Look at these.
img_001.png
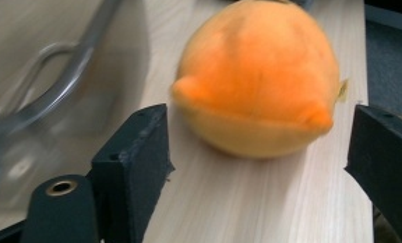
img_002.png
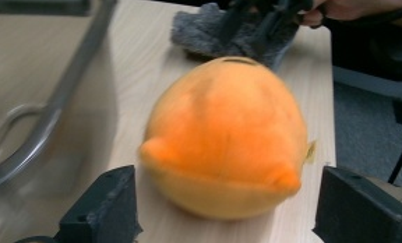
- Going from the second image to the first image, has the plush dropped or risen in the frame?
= risen
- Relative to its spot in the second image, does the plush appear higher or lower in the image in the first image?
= higher
